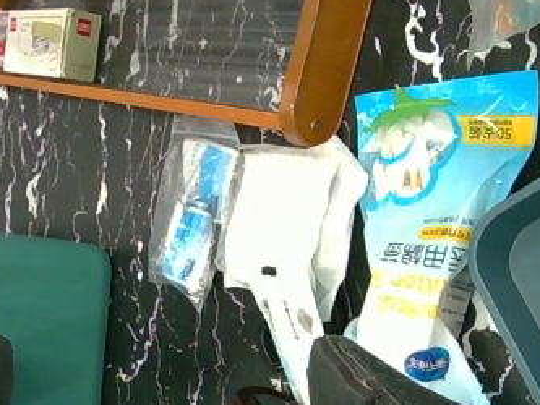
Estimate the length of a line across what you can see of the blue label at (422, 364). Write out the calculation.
Real span ≈ 1.8 cm
Opposite edges: (404, 364), (448, 364)
Span in pixels = 448 − 404 = 44 px
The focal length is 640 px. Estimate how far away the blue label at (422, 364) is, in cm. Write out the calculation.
Depth = focal length × real span ÷ span in pixels = 640 × 1.8 ÷ 44 = 26.2 cm
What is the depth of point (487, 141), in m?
0.27
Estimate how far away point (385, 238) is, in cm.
29.1
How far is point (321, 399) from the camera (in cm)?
13.5
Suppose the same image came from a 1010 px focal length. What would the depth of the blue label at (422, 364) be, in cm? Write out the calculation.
Depth = focal length × real span ÷ span in pixels = 1010 × 1.8 ÷ 44 = 41.3 cm
